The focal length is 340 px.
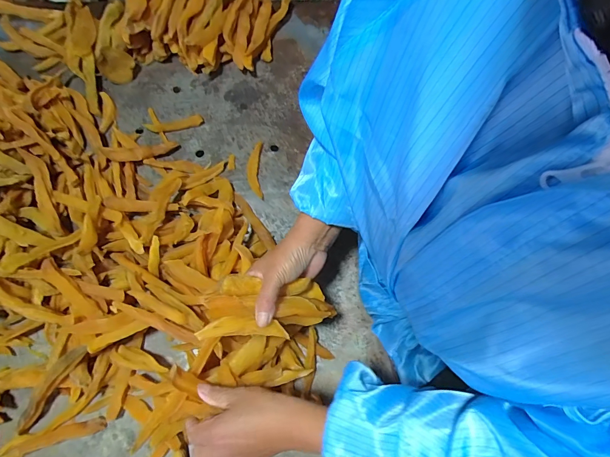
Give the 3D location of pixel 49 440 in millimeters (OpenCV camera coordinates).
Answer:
(-338, 281, 450)

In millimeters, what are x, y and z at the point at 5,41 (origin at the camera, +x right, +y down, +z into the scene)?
(-547, -342, 622)

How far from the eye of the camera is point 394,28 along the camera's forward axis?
216mm

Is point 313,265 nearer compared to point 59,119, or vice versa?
point 313,265

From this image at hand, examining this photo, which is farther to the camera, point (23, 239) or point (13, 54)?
point (13, 54)

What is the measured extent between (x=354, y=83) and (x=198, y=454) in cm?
38.8

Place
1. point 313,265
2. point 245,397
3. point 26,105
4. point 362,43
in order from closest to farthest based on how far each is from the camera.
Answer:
1. point 362,43
2. point 245,397
3. point 313,265
4. point 26,105

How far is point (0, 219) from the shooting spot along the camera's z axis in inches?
18.52

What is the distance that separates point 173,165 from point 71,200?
158 millimetres

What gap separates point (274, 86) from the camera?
651 millimetres

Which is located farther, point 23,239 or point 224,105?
point 224,105

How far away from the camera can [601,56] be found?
0.366 feet

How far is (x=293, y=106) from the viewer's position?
63.9cm

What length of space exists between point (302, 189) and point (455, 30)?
23.8 cm

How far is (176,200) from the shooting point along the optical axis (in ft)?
1.853

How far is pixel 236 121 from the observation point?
62.5cm

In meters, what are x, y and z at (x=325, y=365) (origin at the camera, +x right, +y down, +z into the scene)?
(0.031, 0.205, 0.507)

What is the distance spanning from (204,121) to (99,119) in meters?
0.184

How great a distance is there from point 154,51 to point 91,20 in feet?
0.468

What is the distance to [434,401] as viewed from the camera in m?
0.287

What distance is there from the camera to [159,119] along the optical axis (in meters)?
0.618

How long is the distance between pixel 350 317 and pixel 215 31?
0.553m

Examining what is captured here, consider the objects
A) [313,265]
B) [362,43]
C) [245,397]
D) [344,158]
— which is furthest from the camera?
[313,265]
